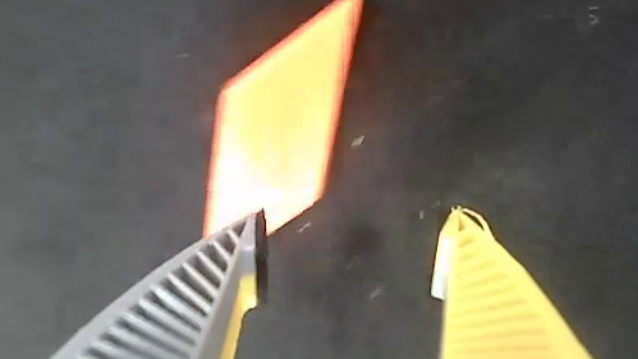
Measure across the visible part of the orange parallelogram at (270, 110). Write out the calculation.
True size ≈ 3.2 cm
Endpoints: (217, 99), (338, 125)
Size in the image = √((338 - 217)² + (125 - 99)²) = 124 px
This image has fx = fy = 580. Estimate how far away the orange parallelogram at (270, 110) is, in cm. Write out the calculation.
Depth = focal length × true size / size in the image = 580 × 3.2 / 124 = 15.0 cm
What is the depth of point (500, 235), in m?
0.156
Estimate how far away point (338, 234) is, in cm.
16.0
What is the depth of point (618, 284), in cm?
15.8
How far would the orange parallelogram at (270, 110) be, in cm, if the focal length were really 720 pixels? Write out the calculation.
Depth = focal length × true size / size in the image = 720 × 3.2 / 124 = 18.6 cm
